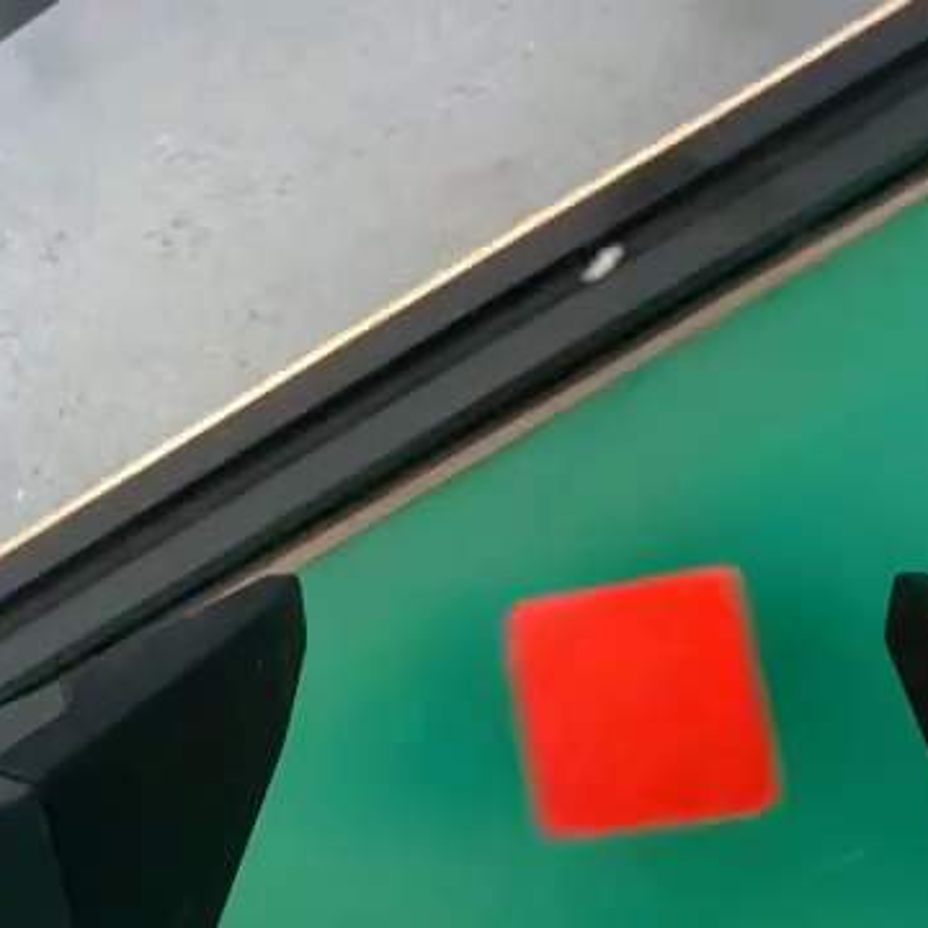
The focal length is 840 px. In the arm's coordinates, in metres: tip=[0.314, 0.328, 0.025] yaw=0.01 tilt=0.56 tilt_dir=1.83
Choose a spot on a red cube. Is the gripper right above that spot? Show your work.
Red cube: pixel (640, 697)
Where the gripper would land: (597, 618)
Offset right in the picture ≈ 0.006 m
Offset up in the picture ≈ -0.010 m
Picture right, in the arm's axes = (cos(yaw), sin(yaw)) = (cos(0.01), sin(0.01)) = (1.000, 0.010)
Picture up, in the arm's axes = (-sin(yaw), cos(yaw)) = (-0.010, 1.000)
Move = offset right × picture right + offset up × picture up = 0.006 × (1.000, 0.010) + (-0.010) × (-0.010, 1.000) = (0.006, -0.010) m
Goal = tip + move = (0.314, 0.328) + (0.006, -0.010) = (0.320, 0.318) m
Distance to move = √(0.006² + (-0.010)²) = 0.012 m
Lined up (within 0.02 m)? 0.012 < 0.02, so yes
